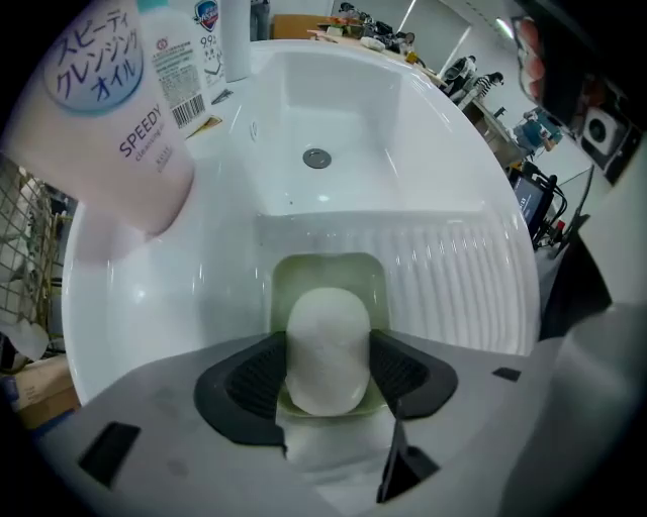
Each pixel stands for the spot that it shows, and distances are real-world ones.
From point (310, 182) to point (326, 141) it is 0.116m.
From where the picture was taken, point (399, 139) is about 0.267m away.
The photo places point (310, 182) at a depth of 0.265m.
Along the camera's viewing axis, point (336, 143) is 0.287m out.
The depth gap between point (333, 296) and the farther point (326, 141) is 0.187m.
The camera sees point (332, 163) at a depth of 0.278m.
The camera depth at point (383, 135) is 0.298m.
